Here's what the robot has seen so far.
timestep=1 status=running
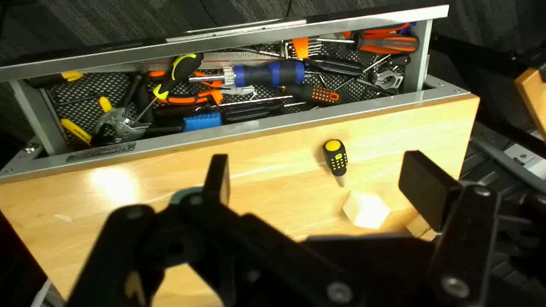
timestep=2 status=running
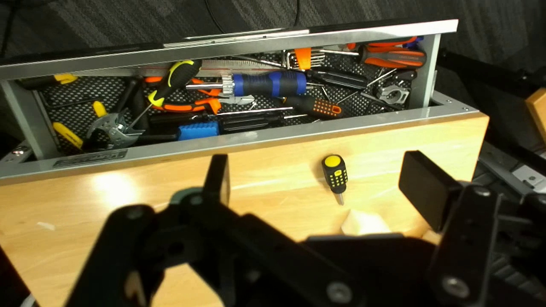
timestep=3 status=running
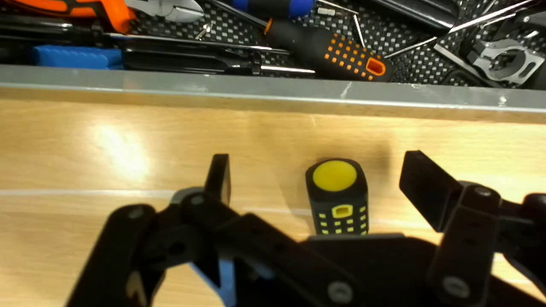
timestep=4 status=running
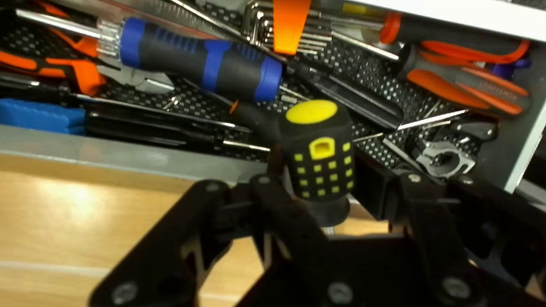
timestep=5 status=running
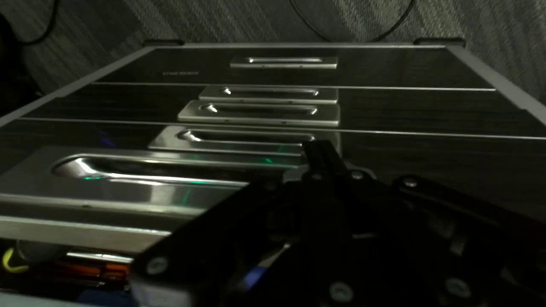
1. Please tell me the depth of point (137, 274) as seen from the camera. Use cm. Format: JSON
{"result_cm": 7.8}
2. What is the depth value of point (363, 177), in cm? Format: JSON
{"result_cm": 12.8}
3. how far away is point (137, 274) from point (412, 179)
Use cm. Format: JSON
{"result_cm": 10.1}
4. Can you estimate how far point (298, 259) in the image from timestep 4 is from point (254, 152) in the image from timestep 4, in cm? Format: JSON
{"result_cm": 19.0}
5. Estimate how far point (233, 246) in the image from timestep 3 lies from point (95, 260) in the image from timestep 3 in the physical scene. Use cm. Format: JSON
{"result_cm": 3.6}
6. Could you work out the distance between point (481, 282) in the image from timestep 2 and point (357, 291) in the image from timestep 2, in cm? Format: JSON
{"result_cm": 3.0}
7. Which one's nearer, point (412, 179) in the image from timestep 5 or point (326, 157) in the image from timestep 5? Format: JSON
{"result": "point (412, 179) in the image from timestep 5"}
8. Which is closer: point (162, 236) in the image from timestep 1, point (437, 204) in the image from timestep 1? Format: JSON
{"result": "point (162, 236) in the image from timestep 1"}
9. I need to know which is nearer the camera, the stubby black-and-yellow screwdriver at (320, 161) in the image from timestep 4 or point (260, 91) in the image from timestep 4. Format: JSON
{"result": "stubby black-and-yellow screwdriver at (320, 161) in the image from timestep 4"}
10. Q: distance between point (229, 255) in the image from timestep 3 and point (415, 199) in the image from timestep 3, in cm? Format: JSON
{"result_cm": 9.8}
